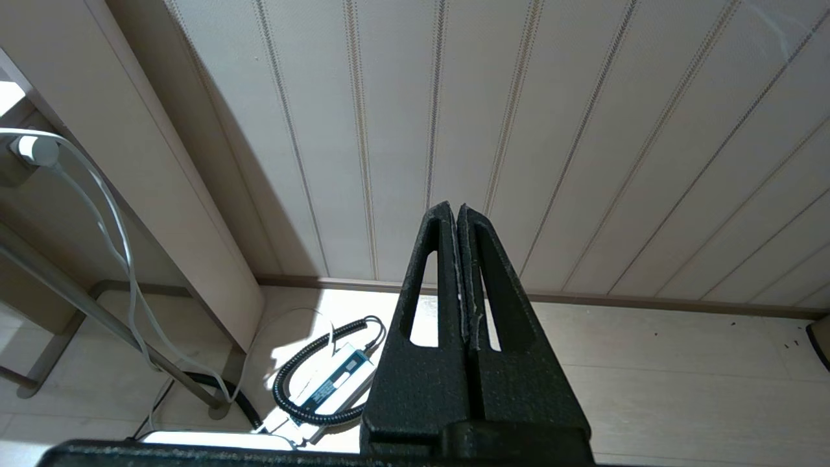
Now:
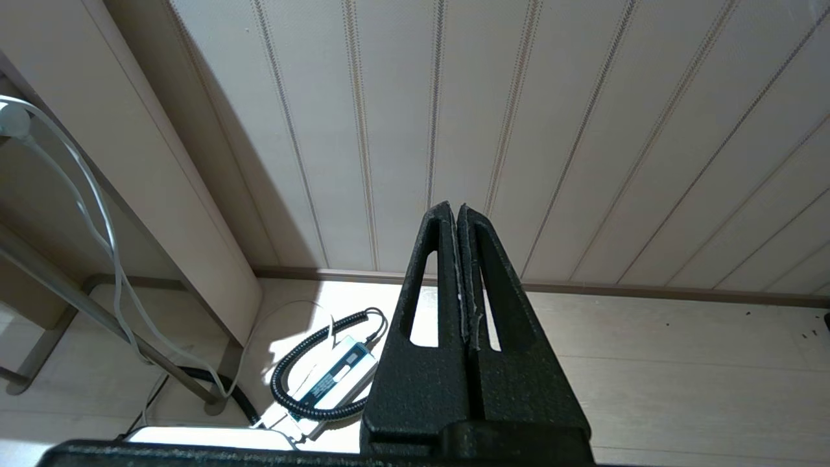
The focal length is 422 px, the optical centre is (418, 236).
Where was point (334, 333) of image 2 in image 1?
[334, 340]
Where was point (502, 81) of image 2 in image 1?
[496, 106]
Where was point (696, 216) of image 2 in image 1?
[682, 232]
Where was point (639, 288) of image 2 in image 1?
[629, 298]
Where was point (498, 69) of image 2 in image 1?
[493, 95]
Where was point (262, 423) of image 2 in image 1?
[264, 427]
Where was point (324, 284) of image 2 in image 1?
[325, 292]
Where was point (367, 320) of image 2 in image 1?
[366, 327]
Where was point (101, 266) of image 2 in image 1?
[109, 274]
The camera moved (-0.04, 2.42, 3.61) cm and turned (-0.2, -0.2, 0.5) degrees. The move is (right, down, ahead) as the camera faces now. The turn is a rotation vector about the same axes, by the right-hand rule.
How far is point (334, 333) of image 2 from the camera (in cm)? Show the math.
Match in image 1: (334, 340)
Lens distortion: small
Without the rotation = (334, 340) rotated by (0.2, 0.2, -0.5) degrees = (337, 339)
Parallax in y = 339 − 333 = 6 px, too small to triangulate
Depth by eye ≈ 103.4 cm
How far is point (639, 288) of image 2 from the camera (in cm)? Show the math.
Match in image 1: (629, 298)
Lens distortion: small
Without the rotation = (629, 298) rotated by (0.2, 0.2, -0.5) degrees = (631, 295)
Parallax in x = 631 − 639 = -8 px, too small to triangulate
Depth by eye ≈ 106.6 cm
